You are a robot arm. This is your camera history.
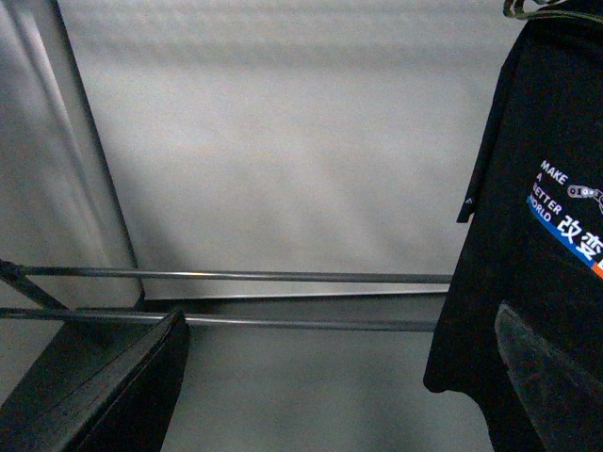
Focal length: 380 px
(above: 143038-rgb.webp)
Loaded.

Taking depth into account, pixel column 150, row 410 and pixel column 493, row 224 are 64 cm apart.
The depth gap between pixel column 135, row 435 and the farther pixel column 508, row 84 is 46 cm.
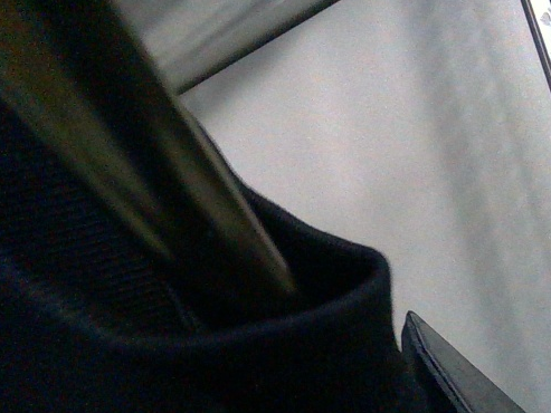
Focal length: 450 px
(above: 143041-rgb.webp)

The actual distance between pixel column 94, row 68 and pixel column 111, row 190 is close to 2 cm.
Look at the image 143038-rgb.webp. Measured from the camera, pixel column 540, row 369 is 8 cm away.
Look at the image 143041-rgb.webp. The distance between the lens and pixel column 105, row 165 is 7 cm.
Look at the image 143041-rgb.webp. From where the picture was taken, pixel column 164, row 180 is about 7 cm away.
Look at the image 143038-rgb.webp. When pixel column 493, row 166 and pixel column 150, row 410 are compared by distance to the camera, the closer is pixel column 150, row 410.
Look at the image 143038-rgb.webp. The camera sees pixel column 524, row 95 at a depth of 53 cm.
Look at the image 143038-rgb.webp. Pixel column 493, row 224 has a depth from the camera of 61 cm.
